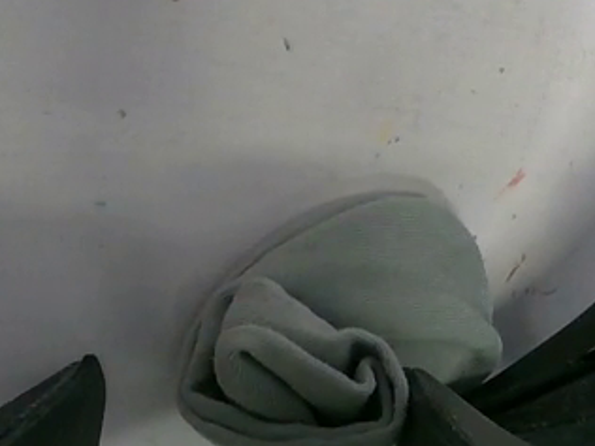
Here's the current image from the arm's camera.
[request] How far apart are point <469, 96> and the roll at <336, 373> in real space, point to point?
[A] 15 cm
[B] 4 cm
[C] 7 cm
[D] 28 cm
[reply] C
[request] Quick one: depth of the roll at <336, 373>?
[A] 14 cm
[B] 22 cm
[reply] A
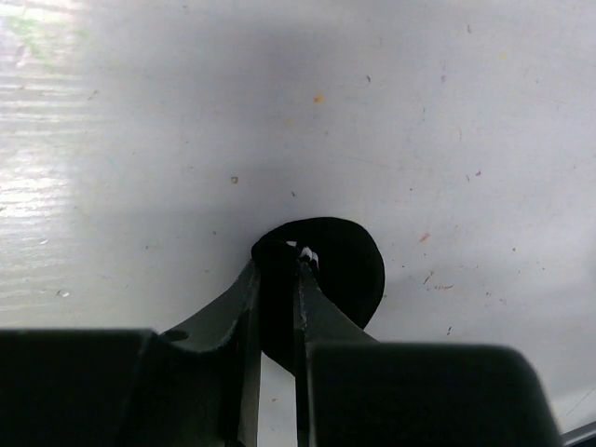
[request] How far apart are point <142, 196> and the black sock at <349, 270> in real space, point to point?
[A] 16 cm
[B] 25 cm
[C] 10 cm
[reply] C
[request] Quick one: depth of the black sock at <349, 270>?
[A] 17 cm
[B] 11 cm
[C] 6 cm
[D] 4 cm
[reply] A
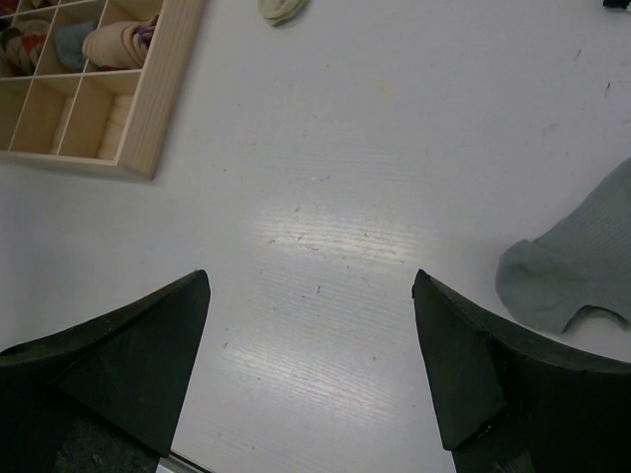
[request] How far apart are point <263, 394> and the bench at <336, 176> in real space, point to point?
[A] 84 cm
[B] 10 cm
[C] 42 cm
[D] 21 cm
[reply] D
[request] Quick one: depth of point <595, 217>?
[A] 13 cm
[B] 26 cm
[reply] B
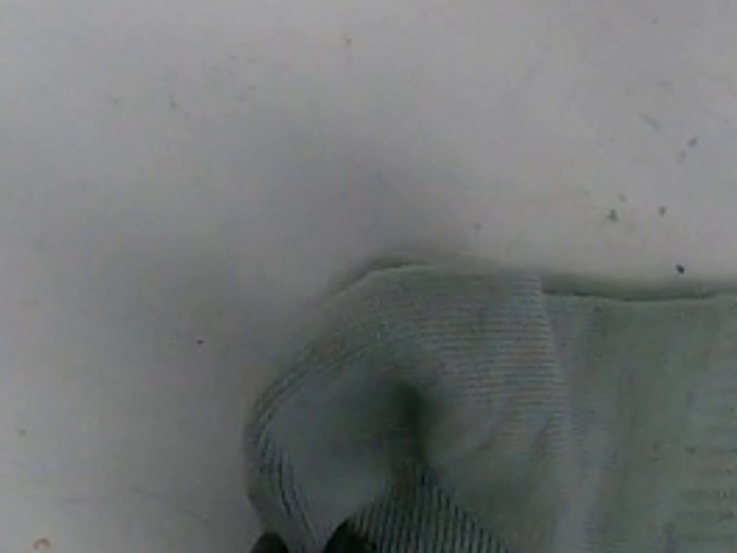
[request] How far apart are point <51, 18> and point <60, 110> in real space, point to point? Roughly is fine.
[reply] 1 cm
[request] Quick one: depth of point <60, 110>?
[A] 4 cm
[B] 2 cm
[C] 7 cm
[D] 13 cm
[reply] D
